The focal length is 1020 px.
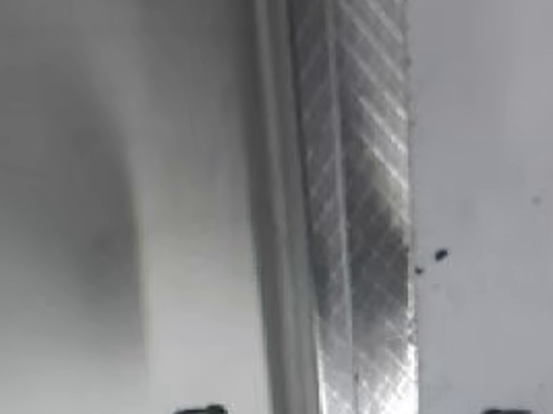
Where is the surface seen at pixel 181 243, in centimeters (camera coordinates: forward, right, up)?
(14.2, -1.3, -0.5)

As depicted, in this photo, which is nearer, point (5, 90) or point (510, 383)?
point (5, 90)

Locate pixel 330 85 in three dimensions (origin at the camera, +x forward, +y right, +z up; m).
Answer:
(0.134, 0.007, 0.016)

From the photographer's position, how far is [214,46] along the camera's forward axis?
0.134 meters

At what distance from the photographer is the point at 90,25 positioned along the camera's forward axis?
12.9 cm

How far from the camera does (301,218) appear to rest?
142mm

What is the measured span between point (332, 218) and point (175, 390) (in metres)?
0.035

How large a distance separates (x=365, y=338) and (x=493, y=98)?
0.039 meters

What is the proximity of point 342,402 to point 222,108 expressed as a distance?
4.8cm

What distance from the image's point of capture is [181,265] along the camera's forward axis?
143mm

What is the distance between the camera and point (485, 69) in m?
0.141

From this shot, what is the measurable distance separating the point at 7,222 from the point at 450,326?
66mm

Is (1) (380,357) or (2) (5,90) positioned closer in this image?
(2) (5,90)

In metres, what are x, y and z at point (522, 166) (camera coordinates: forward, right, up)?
(0.147, 0.036, 0.006)

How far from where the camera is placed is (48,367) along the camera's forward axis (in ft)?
0.466

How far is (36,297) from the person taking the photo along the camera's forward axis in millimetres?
138

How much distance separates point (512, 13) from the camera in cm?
13.9

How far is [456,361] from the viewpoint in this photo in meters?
0.155

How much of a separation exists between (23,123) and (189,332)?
3.8cm

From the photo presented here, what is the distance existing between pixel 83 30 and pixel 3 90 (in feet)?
0.041
